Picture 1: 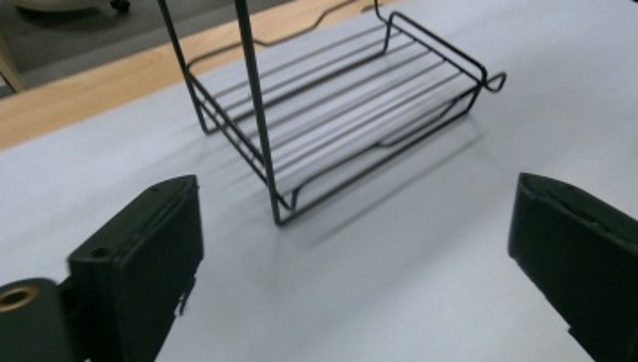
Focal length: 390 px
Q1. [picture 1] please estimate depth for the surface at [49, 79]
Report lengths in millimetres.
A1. ~1281mm.

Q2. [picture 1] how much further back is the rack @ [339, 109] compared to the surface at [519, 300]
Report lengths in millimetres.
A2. ~98mm.

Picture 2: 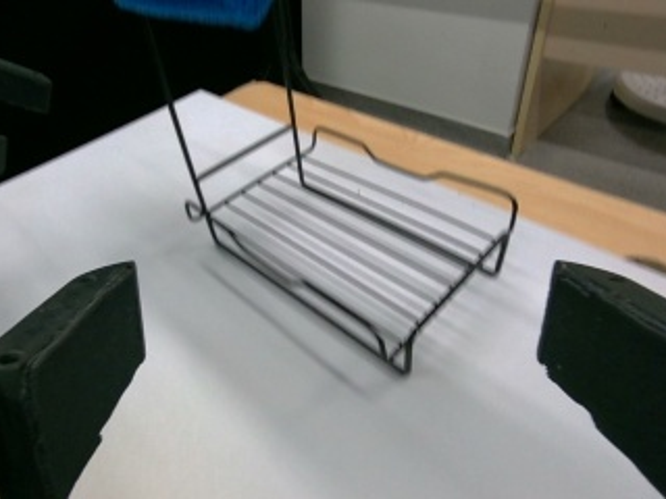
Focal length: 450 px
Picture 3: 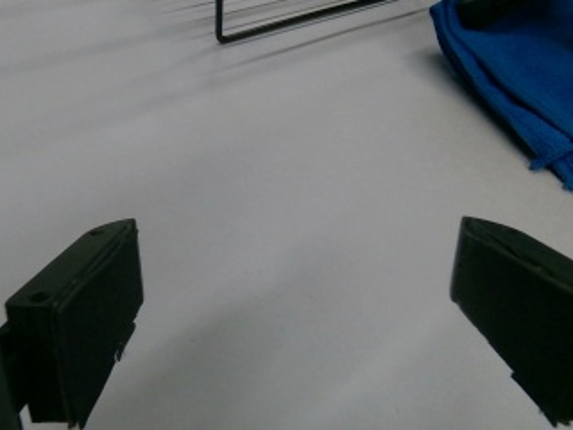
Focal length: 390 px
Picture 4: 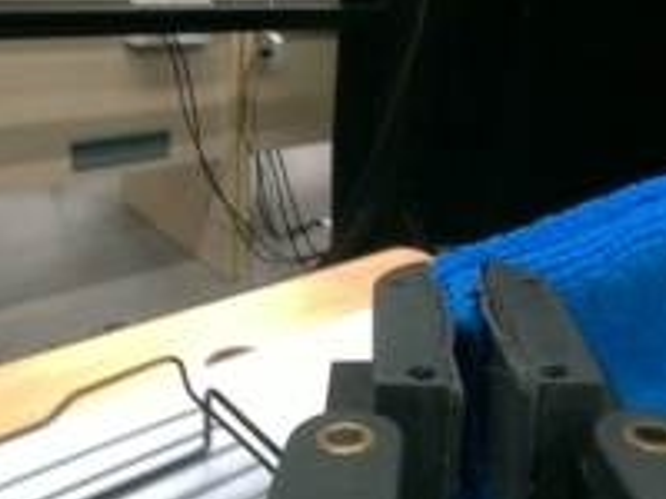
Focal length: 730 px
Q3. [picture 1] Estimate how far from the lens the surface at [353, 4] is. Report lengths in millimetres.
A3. ~475mm.

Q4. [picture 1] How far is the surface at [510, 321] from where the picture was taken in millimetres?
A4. ~226mm.

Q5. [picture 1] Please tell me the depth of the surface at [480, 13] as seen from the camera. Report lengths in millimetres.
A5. ~438mm.

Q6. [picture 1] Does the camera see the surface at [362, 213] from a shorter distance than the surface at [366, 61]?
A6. Yes.

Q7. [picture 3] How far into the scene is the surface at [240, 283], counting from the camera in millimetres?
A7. ~151mm.

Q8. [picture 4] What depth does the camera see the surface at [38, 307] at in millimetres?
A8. ~1646mm.

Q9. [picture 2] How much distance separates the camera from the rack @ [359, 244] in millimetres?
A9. ~366mm.

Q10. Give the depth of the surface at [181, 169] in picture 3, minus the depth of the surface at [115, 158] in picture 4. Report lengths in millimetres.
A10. -1346mm.

